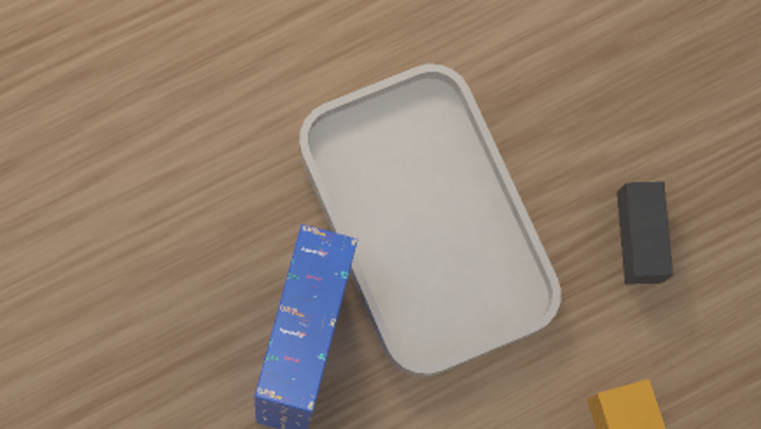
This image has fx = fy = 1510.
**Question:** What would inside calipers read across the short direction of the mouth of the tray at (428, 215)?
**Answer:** 0.117 m.

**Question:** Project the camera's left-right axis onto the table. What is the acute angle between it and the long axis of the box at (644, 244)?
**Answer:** 87°.

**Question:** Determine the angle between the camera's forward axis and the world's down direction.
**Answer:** 14°.

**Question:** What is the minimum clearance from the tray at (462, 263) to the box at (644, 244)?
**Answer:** 0.050 m.

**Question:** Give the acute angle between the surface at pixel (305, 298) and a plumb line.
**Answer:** 90°.

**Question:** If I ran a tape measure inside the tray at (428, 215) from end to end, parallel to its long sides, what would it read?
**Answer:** 0.195 m.

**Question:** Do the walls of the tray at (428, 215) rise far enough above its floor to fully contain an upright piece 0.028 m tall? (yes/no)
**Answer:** No.

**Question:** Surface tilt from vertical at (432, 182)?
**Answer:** 90°.

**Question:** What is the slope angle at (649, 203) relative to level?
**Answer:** 0°.

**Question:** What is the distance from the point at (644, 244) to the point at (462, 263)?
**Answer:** 0.125 m.

